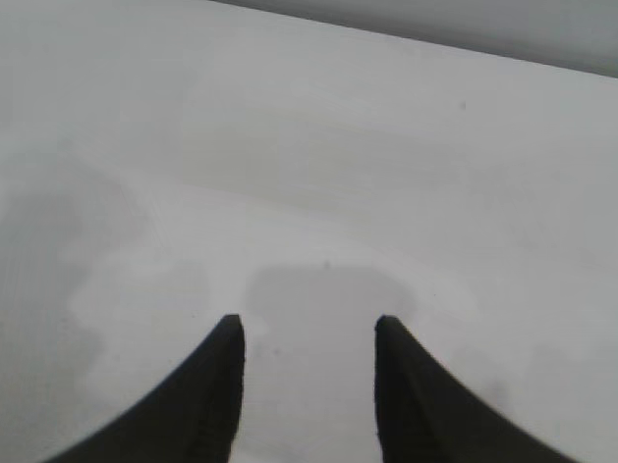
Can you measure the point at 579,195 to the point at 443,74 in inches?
4.5

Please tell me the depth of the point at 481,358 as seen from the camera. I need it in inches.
10.9

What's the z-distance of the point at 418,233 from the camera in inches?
11.7

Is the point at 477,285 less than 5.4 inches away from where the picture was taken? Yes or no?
no

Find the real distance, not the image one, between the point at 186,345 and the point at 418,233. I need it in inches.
5.8

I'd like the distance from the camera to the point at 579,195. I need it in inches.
11.7

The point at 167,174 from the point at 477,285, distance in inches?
7.7

